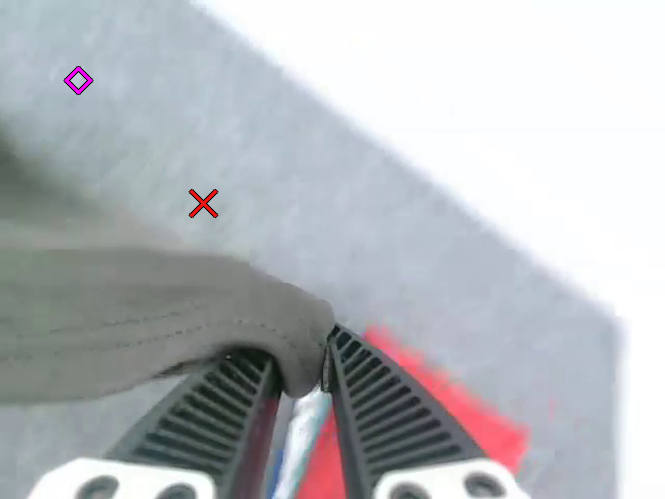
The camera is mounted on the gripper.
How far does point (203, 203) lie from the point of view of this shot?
390 millimeters
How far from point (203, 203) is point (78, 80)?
137 millimeters
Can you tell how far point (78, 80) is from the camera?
376 millimeters
